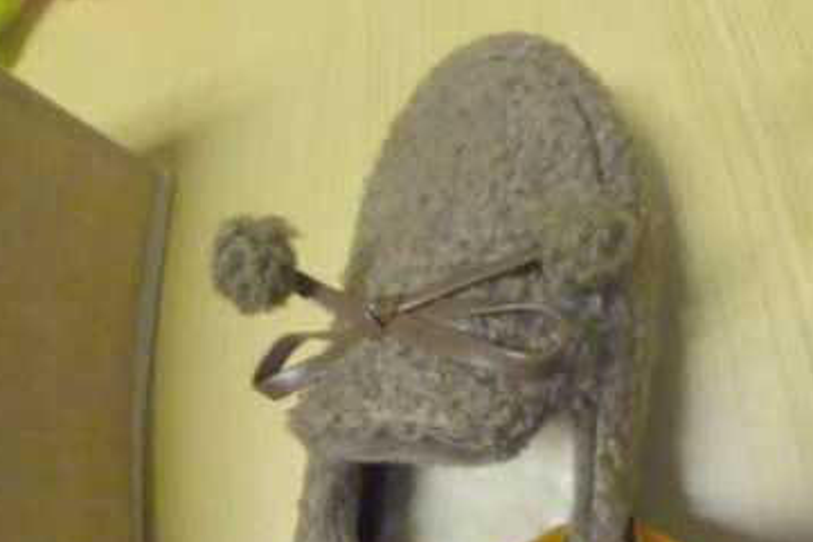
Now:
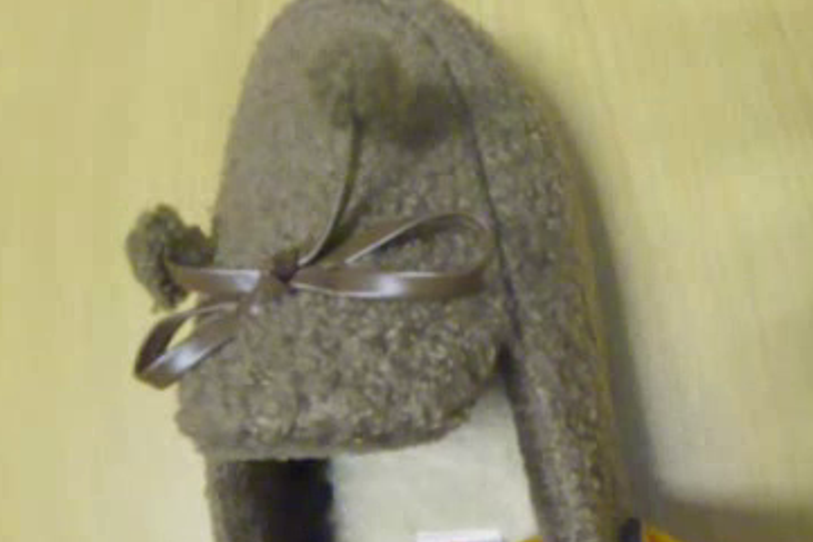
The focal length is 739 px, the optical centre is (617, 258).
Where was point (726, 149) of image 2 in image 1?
out of view
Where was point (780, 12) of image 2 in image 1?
out of view
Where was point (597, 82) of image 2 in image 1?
out of view
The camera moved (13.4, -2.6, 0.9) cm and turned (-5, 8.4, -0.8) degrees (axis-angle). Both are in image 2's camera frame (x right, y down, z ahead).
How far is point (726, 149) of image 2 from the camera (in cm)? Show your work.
Match in image 1: out of view, so can't triangulate
Estimated depth ≈ 21.3 cm
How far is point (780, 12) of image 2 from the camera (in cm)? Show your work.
Match in image 1: out of view, so can't triangulate
Estimated depth ≈ 23.0 cm
